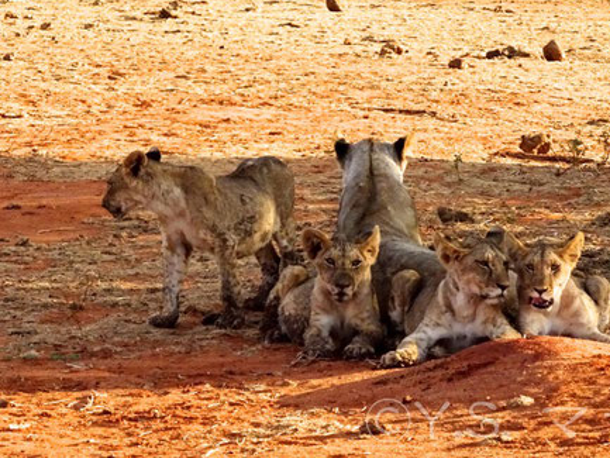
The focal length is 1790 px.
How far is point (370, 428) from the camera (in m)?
8.312
